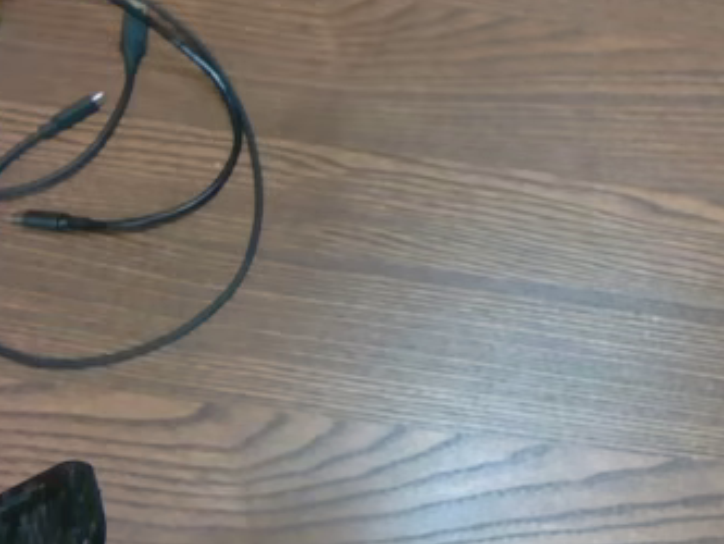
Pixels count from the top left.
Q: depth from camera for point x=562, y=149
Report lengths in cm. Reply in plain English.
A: I'd estimate 43.6 centimeters.
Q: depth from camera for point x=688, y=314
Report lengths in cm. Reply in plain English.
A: I'd estimate 39.7 centimeters.
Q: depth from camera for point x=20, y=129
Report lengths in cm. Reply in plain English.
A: I'd estimate 44.1 centimeters.
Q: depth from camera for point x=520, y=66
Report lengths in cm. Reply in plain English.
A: I'd estimate 45.7 centimeters.
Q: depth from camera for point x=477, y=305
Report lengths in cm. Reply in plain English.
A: I'd estimate 40.1 centimeters.
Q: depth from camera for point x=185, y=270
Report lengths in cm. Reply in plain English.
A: I'd estimate 40.9 centimeters.
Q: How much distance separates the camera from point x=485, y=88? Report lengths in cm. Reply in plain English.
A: Somewhere near 45.2 centimeters.
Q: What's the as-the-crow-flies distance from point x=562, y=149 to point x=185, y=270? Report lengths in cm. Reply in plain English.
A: About 23.8 centimeters.
